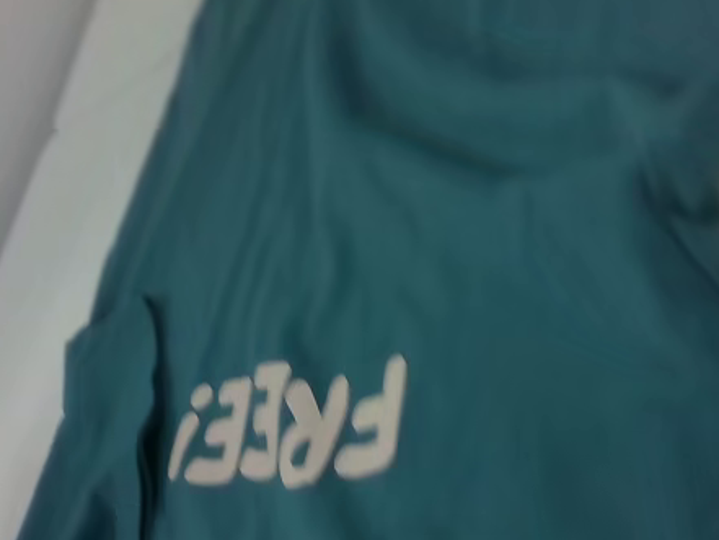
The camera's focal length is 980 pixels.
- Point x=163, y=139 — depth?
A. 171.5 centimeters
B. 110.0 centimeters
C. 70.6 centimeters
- C
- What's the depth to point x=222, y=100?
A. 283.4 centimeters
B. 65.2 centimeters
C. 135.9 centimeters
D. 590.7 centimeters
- B
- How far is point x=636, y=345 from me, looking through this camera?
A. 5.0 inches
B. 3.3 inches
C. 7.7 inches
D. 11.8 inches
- D
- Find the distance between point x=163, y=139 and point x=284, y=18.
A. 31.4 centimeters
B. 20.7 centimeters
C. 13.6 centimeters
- C
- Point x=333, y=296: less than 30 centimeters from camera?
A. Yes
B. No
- B
